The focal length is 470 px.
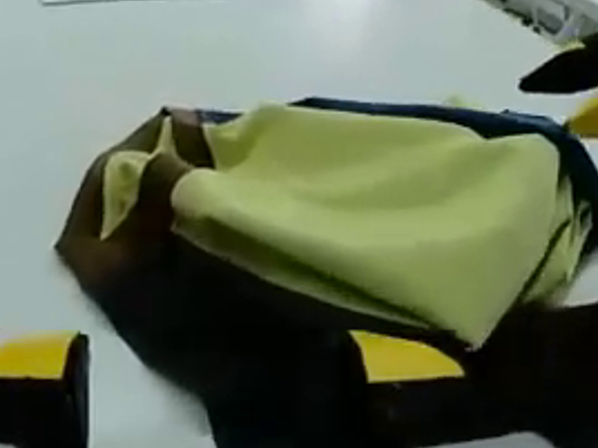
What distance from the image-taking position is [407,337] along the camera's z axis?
15.3cm

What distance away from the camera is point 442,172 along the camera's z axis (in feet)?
0.65

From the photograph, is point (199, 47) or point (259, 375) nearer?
point (259, 375)

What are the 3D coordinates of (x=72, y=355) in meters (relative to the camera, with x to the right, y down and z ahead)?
(-0.050, 0.032, 0.097)

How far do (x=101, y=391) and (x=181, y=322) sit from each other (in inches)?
1.56

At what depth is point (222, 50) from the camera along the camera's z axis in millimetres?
356

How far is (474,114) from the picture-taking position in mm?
225

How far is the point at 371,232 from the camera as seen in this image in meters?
0.17

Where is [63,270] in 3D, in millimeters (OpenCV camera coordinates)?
(-96, 22, 177)

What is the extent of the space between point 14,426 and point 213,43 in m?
0.35

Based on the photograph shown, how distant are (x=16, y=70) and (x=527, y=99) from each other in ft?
1.55

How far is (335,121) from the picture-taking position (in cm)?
22.5

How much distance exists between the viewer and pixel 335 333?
15.4 centimetres

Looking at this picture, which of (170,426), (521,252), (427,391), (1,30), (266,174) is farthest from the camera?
(1,30)

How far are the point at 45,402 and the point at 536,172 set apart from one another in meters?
0.21

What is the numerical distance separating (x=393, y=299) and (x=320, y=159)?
8.9 cm

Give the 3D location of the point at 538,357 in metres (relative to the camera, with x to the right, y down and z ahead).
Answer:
(0.112, 0.065, 0.191)

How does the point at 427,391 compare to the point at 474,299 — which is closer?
the point at 427,391

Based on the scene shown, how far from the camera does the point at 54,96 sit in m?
0.26

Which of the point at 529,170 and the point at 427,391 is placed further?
the point at 529,170

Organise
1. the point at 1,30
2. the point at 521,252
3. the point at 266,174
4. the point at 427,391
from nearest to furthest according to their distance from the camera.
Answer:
the point at 427,391, the point at 521,252, the point at 266,174, the point at 1,30

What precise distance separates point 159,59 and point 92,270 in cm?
20.5

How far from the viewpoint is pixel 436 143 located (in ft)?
0.69
